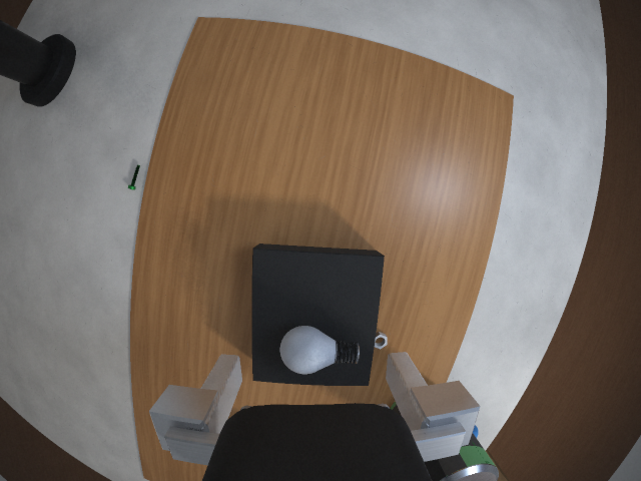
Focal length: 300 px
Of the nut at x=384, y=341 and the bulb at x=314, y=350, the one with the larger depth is the nut.
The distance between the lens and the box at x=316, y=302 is 219 mm.
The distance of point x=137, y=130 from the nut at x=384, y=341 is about 298 mm.
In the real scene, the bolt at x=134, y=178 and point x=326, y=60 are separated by 200 mm, point to point.
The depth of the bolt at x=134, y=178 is 232 mm.
